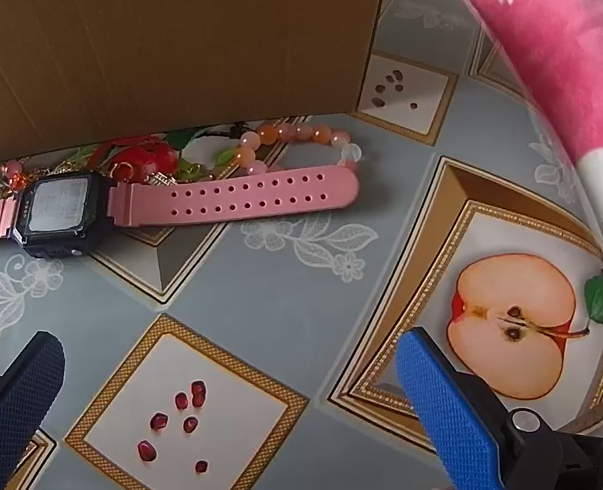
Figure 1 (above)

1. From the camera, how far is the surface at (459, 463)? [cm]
It's roughly 7.2 cm from the lens.
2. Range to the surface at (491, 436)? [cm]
6.6 cm.
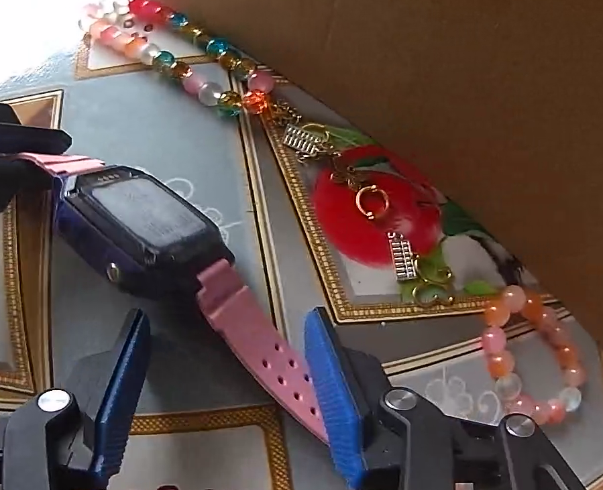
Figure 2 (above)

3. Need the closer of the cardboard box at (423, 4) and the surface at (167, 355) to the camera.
That would be the cardboard box at (423, 4).
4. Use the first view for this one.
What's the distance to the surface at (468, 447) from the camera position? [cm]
Maybe 7.0 cm.
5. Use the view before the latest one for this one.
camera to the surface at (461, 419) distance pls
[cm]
7.5 cm.
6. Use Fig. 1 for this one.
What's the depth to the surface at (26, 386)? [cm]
The camera is 7.3 cm from the surface at (26, 386).
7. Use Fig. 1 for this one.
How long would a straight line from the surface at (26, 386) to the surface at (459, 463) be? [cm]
Roughly 9.4 cm in a straight line.
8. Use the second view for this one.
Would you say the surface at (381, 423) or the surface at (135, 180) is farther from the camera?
The surface at (135, 180) is further.
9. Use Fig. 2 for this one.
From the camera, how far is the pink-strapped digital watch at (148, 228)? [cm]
Depth: 10.5 cm.
